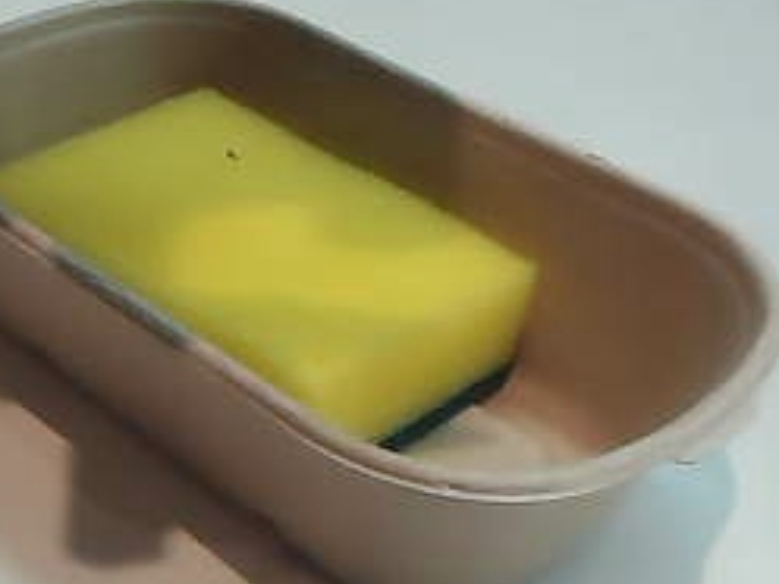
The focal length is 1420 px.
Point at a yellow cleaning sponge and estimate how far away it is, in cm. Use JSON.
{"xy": [365, 299], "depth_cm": 29.0}
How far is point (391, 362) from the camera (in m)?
0.281
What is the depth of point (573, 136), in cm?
41.1
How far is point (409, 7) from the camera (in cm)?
47.2
